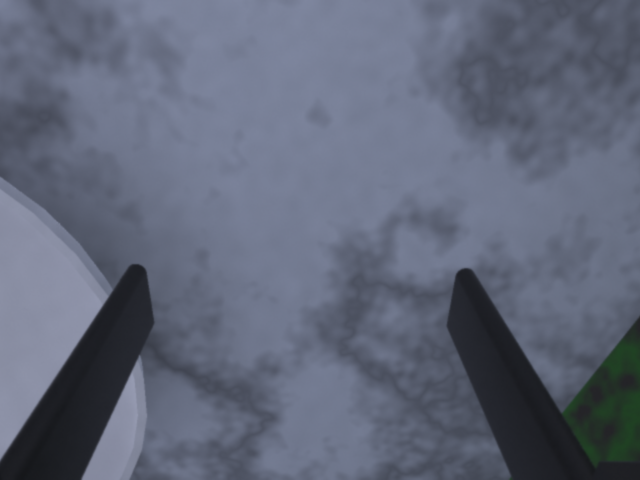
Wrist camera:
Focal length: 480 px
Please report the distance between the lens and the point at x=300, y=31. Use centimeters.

15.5 cm

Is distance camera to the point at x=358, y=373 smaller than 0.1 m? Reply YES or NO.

NO

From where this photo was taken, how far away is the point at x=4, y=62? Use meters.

0.155 m

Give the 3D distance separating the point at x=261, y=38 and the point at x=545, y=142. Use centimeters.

10.6 cm

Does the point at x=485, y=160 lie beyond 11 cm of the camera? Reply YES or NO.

YES

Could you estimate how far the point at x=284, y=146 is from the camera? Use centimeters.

17.1 cm

